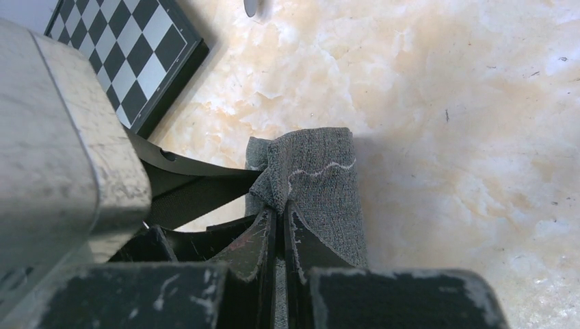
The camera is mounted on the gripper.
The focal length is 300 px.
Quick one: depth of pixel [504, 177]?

0.153 m

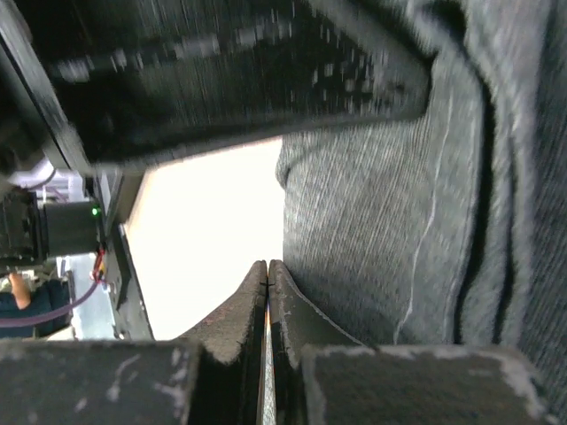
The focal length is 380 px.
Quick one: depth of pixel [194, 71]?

0.078 m

